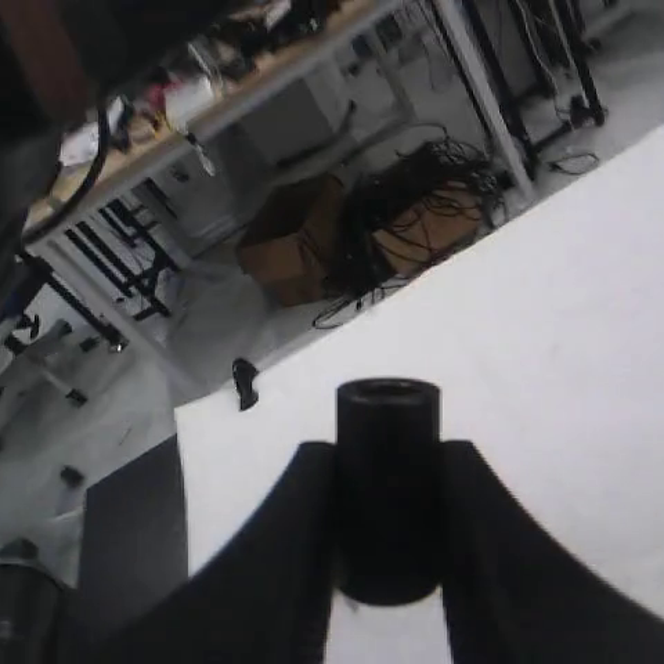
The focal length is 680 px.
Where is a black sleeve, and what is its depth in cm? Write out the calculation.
Location: (388, 417)
Edge pixels: (385, 378), (391, 604)
Size in pixels = sqrt((391 - 385)^2 + (604 - 378)^2) = 226 px
Actual size ≈ 3.4 cm
Distance from the camera = focal length * actual size / size in pixels = 680 * 3.4 / 226 = 10.2 cm
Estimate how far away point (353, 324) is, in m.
0.705
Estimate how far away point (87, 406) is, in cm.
243.4
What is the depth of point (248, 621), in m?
0.066
